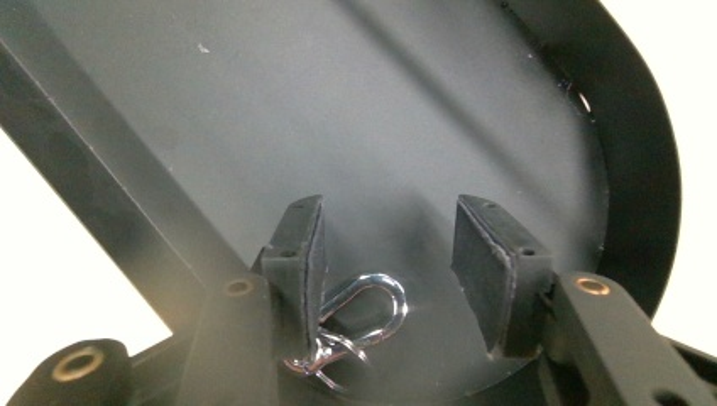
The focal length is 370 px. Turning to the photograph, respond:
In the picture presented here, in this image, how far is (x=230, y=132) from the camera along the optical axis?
0.438ft

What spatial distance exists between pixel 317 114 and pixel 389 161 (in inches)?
1.24

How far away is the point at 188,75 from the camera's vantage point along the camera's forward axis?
13.4cm

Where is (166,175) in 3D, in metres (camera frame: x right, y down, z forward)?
(-0.070, -0.010, 0.134)

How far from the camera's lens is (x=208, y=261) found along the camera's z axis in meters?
0.134

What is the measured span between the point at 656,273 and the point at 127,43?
190 mm

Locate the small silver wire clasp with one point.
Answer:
(359, 325)

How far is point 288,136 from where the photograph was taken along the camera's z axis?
134mm

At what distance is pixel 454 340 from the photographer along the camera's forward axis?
0.435 feet

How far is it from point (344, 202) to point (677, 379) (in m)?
0.100

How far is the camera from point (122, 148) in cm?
13.4

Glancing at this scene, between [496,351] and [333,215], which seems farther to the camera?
[333,215]

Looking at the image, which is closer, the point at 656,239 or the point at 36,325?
the point at 656,239

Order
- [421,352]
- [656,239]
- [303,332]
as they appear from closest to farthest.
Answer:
[303,332] < [656,239] < [421,352]

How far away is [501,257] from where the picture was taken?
0.074 m

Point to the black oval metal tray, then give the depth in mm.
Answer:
[634, 170], 117 mm

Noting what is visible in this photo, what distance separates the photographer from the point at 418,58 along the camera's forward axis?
13.3 cm

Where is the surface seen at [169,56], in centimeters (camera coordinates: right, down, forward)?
(-6.9, -5.3, 13.4)

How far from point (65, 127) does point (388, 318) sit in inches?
5.44
